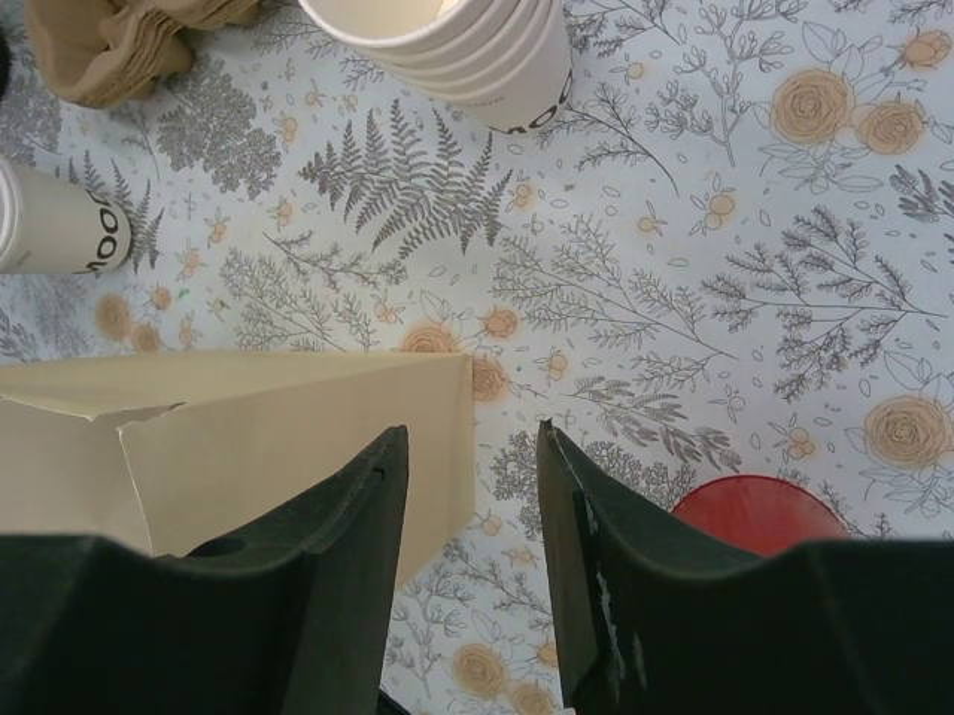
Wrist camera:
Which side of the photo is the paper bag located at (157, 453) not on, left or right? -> right
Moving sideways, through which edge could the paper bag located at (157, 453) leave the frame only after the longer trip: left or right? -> right
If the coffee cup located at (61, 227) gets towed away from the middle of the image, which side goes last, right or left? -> right
